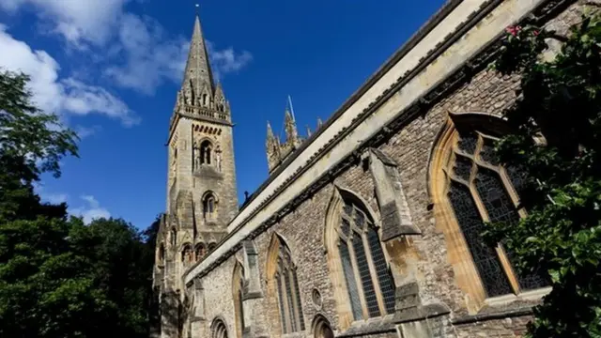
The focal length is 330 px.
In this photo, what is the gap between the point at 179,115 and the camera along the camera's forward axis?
29.8 meters

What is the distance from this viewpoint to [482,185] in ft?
19.9

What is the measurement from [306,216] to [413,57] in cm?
596

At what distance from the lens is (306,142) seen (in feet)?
49.1

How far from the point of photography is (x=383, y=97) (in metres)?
8.25

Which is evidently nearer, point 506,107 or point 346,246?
point 506,107

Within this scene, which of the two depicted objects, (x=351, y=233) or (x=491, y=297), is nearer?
(x=491, y=297)

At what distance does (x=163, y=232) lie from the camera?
2703 centimetres

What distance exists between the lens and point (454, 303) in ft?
19.9

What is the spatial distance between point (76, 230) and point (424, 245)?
1413cm

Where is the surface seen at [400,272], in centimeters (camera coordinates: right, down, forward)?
(199, 207, 661)

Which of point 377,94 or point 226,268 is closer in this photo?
point 377,94

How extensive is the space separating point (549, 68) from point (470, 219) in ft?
11.4

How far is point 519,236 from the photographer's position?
3426 mm

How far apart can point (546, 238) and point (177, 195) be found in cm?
2659

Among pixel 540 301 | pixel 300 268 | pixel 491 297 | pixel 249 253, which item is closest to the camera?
pixel 540 301

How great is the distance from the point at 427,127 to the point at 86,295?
1289 centimetres

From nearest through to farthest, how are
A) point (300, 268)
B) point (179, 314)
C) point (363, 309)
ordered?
point (363, 309), point (300, 268), point (179, 314)

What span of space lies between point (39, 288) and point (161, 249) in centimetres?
1724

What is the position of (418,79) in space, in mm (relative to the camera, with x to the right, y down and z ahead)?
(2647, -2015, 7461)

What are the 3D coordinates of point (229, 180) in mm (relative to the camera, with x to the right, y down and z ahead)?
(-6344, 1050, 29719)

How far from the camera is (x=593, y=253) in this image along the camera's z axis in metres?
2.66

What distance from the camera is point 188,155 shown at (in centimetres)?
2844
